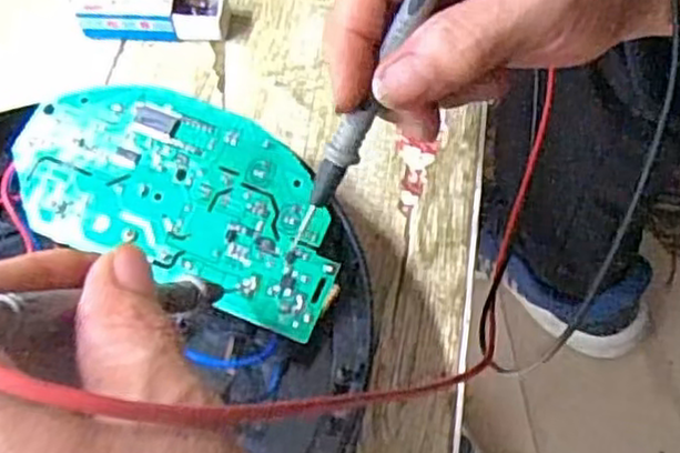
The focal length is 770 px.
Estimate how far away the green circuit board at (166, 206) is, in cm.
31.1
